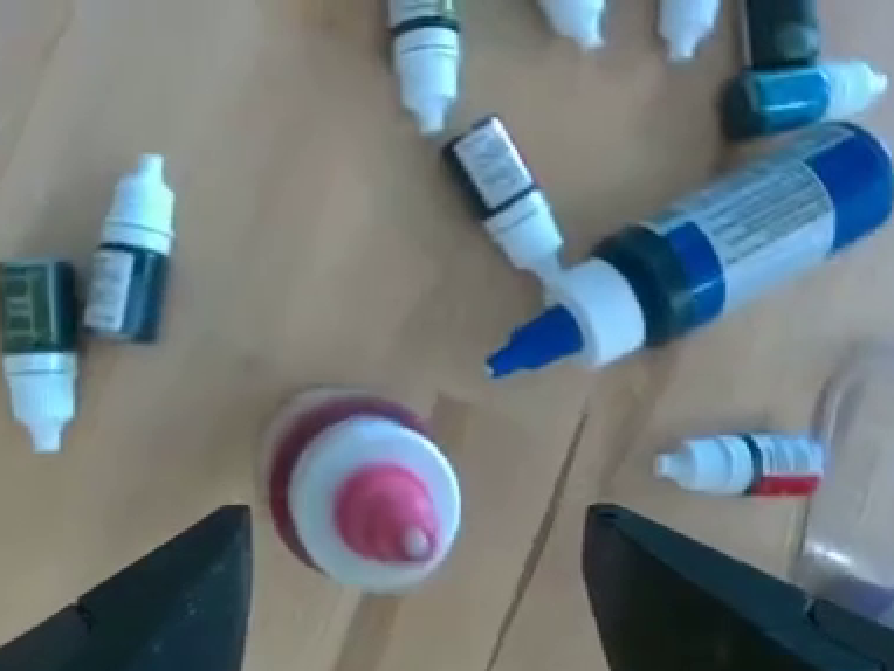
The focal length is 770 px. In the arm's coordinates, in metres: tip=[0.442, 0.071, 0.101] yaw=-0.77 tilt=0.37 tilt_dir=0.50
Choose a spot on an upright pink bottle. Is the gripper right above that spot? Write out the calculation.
Upright pink bottle: pixel (366, 487)
Going straight down, the gripper lands at: (436, 543)
Gap right in the picture ≈ -0.010 m
Gap up in the picture ≈ 0.009 m
Picture right, in the arm's axes = (cos(yaw), sin(yaw)) = (cos(-0.77), sin(-0.77)) = (0.718, -0.696)
Picture up, in the arm's axes = (-sin(yaw), cos(yaw)) = (0.696, 0.718)
Move = gap right × picture right + gap up × picture up = -0.010 × (0.718, -0.696) + 0.009 × (0.696, 0.718) = (-0.001, 0.013) m
Goal = tip + move = (0.442, 0.071) + (-0.001, 0.013) = (0.441, 0.084) m
Length of the move = √((-0.001)² + 0.013²) = 0.013 m
Lined up (within 0.02 m)? 0.013 < 0.02, so yes
